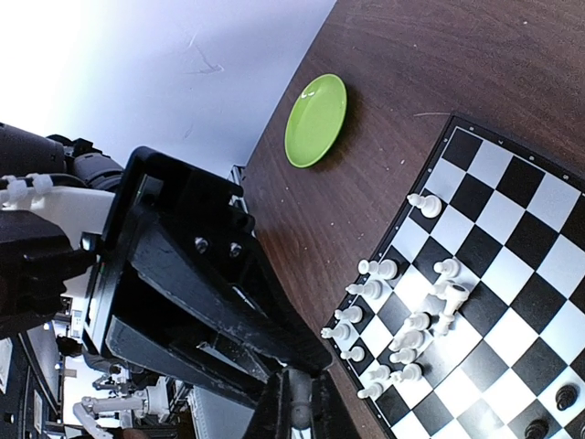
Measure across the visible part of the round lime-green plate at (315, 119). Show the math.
Physical span ≈ 14.9 cm
Opposite edges: (296, 165), (335, 75)
Span in the image = √((335 - 296)² + (165 - 75)²) = 98 px
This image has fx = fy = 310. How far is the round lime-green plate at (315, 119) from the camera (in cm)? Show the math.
Depth = focal length · physical span / span in the image = 310 · 14.9 / 98 = 47.1 cm
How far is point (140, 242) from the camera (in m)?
0.100
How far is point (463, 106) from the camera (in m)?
0.258
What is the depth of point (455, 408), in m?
0.192
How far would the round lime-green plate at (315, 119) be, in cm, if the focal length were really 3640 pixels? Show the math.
Depth = focal length · physical span / span in the image = 3640 · 14.9 / 98 = 553.4 cm
